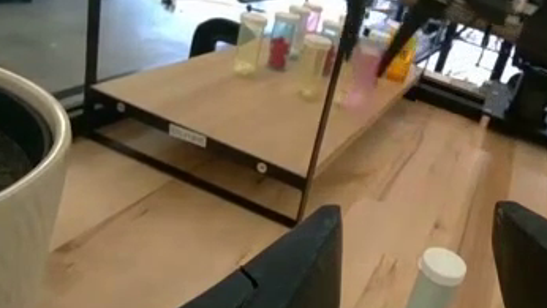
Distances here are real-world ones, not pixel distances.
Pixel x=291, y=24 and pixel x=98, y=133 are 22.0 cm apart.
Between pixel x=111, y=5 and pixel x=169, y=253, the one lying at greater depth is pixel x=111, y=5.
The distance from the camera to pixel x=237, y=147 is 40.7 cm.
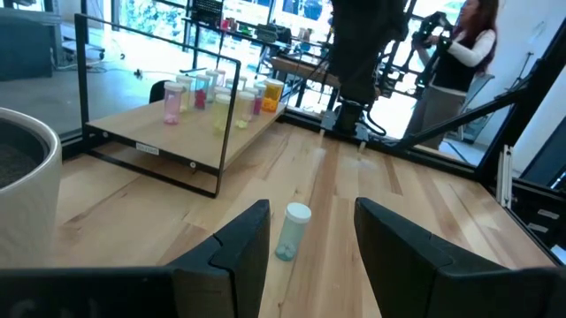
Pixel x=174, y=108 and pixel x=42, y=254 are 36.5 cm apart.
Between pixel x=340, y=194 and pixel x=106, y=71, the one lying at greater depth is pixel x=106, y=71.
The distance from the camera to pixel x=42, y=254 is 16.3 cm.
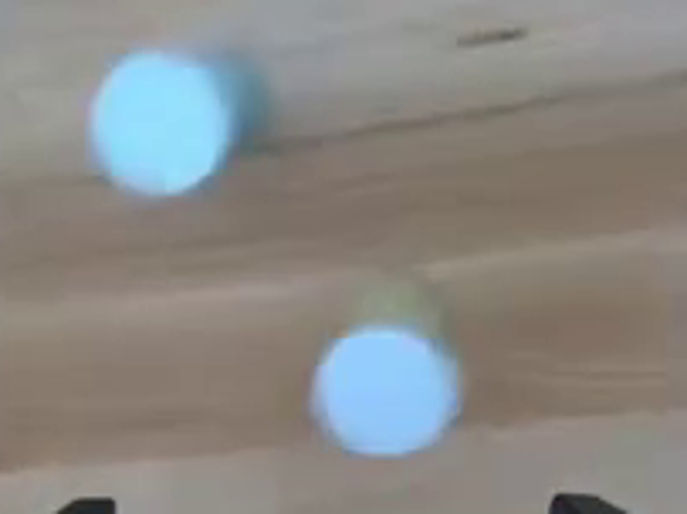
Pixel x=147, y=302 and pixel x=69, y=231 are 2.7 cm apart.
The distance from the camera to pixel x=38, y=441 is 28.8 cm.
